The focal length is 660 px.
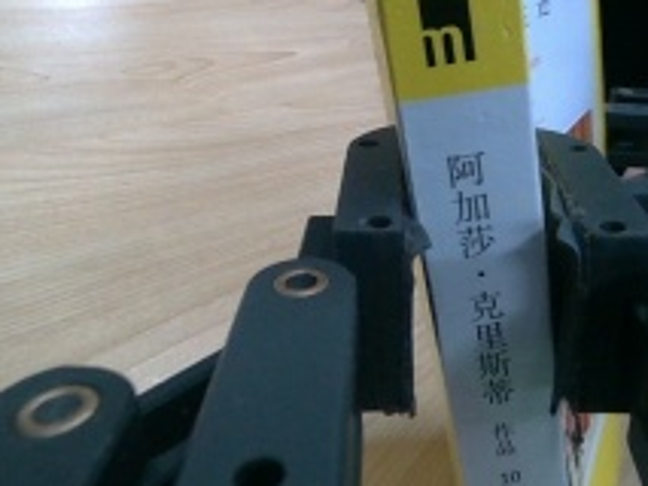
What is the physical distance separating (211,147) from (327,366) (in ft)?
0.95

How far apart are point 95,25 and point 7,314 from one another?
0.21 m

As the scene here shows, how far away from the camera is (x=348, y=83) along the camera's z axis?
451 mm

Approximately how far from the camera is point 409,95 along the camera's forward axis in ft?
0.26

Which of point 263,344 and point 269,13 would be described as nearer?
point 263,344

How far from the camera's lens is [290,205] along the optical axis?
0.33 meters

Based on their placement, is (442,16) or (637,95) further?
(637,95)

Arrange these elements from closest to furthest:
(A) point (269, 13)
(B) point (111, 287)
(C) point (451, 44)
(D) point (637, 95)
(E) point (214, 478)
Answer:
(E) point (214, 478)
(C) point (451, 44)
(D) point (637, 95)
(B) point (111, 287)
(A) point (269, 13)

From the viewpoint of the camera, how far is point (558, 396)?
0.09 metres

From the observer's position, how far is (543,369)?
0.309ft

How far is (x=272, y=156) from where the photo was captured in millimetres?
354

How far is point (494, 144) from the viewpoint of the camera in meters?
0.08

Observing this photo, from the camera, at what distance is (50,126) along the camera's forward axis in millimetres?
310

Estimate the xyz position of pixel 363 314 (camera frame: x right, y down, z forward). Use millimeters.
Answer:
(5, 9, 87)

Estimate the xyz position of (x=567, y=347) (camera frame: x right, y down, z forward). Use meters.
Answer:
(0.032, 0.014, 0.083)

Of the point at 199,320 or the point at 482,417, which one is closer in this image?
the point at 482,417

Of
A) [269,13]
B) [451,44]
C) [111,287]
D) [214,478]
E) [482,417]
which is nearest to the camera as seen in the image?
[214,478]

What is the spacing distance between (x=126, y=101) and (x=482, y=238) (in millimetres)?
293

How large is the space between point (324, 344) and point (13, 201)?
235 mm

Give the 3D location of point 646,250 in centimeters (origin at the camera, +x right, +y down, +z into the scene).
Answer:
(3.9, 0.1, 7.5)

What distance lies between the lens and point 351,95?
43.7 centimetres

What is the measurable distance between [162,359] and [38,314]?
4.3cm

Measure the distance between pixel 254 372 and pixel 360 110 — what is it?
1.236 ft
